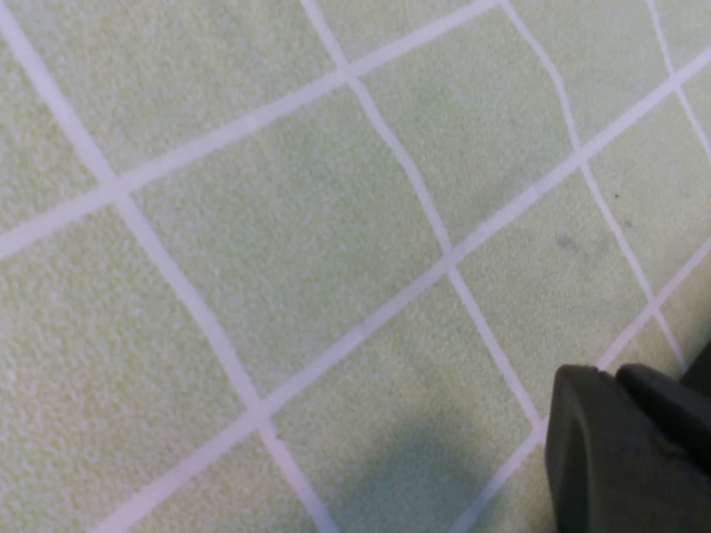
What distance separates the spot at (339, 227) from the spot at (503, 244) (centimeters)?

about 3.9 centimeters

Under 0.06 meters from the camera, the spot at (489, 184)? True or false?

false

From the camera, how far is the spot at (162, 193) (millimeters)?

about 99 millimeters

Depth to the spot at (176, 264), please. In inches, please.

about 3.9 inches

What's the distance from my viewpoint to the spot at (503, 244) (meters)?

about 0.134 meters

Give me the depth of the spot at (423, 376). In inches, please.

about 4.7 inches

